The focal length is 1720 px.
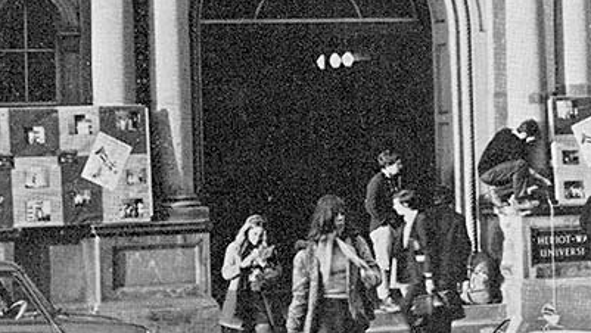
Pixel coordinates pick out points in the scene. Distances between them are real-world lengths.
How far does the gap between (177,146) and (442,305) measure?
206 inches

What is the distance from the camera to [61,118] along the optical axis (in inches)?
855

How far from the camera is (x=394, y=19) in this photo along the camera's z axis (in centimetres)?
2491

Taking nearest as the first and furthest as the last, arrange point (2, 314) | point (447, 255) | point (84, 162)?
point (2, 314)
point (447, 255)
point (84, 162)

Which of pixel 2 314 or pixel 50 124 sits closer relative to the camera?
pixel 2 314

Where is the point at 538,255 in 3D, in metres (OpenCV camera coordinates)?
(3.28, 1.20, 23.19)

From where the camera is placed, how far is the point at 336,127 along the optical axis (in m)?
24.6

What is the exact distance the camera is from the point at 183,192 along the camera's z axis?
72.9 ft

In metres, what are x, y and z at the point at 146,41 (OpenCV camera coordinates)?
(-1.94, -1.62, 22.56)

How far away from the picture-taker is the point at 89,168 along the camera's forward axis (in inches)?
857

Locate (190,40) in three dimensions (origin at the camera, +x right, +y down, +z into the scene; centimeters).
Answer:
(-142, -171, 2352)

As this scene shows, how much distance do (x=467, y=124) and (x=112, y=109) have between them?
5.40 m

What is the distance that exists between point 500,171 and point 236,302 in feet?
21.8

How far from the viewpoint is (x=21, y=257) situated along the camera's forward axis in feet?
71.6

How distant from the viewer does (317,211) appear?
12.7 meters

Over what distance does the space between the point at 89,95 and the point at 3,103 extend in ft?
3.67

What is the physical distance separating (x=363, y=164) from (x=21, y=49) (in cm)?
511

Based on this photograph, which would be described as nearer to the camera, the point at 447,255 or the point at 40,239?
the point at 447,255

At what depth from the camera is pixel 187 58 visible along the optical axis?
2231 centimetres

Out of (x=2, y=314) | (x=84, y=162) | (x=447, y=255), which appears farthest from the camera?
(x=84, y=162)

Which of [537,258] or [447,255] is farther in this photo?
[537,258]

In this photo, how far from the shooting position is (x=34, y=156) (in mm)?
21624

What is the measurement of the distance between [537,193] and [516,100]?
4.42 feet
